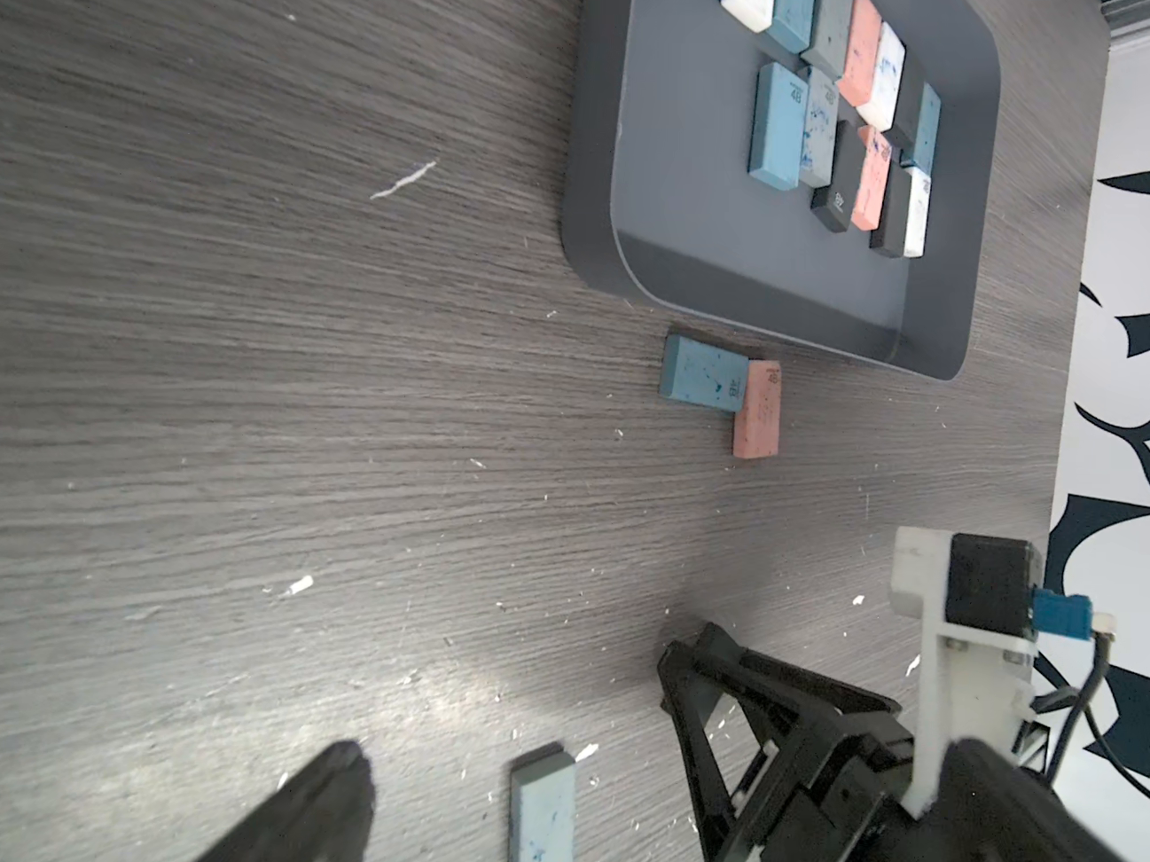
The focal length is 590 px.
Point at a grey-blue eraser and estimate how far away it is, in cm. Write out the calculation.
Position in the image: (543, 827)
Endpoints: (507, 825), (575, 825)
Size in pixels = 575 - 507 = 68 px
Physical size ≈ 2.7 cm
Distance from the camera = focal length * physical size / size in pixels = 590 * 2.7 / 68 = 23.4 cm
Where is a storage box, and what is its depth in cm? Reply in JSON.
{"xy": [589, 161], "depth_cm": 19.4}
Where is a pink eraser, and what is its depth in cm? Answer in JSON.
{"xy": [758, 408], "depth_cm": 28.4}
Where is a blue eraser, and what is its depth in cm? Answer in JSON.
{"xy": [700, 372], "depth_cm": 25.7}
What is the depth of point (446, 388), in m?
0.195
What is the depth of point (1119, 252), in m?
0.642
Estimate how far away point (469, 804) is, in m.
0.216
